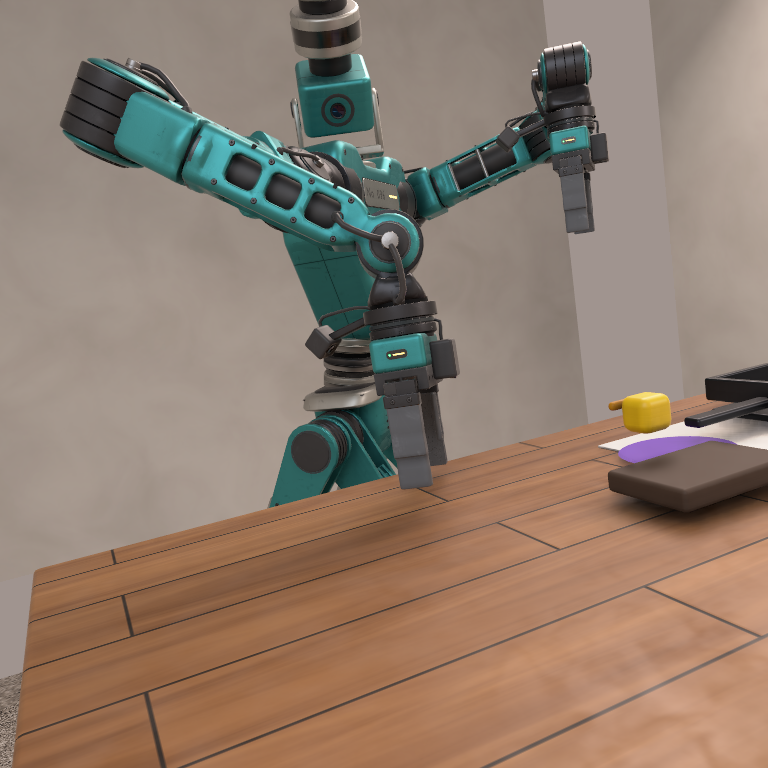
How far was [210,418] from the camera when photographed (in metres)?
3.22

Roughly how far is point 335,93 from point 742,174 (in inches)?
77.44

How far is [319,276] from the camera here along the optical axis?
1.09m

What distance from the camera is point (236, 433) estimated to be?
327.4cm

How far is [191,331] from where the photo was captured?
3162mm

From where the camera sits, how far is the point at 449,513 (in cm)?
61.6

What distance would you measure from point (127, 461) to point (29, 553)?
52.8 cm

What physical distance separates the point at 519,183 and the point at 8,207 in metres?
2.45

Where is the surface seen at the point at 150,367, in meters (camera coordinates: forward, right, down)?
(3.100, -1.013, -0.072)

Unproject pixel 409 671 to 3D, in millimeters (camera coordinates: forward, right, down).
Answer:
(375, 13, 151)

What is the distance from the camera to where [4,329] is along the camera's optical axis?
112.63 inches

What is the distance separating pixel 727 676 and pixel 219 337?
9.972ft

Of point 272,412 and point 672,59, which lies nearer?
point 672,59

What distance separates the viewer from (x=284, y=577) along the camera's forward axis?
52.7 cm

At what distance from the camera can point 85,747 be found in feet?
1.15

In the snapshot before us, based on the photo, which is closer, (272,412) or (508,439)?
(272,412)

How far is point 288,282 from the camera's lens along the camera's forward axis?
10.923 ft

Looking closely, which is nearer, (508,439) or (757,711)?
(757,711)

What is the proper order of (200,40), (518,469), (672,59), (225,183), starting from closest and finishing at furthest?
(225,183)
(518,469)
(672,59)
(200,40)

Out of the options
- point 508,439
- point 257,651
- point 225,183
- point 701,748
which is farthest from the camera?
point 508,439

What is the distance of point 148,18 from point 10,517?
7.058 feet

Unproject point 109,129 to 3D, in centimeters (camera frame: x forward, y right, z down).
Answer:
(65.4, -25.1, -23.3)

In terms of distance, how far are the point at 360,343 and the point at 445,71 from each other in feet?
9.48
